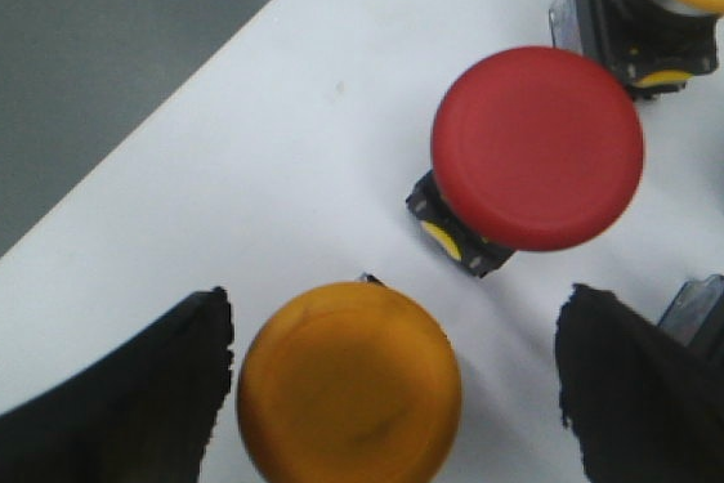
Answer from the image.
<question>Is a small leftward camera yaw a good way to centre the red button at pixel (540, 150)?</question>
<answer>no</answer>
<question>To push the red button at pixel (540, 150) toward the yellow button at pixel (351, 383), should I put my hand on the right or left side of the red button at pixel (540, 150), as seen from the camera?</question>
<answer>right</answer>
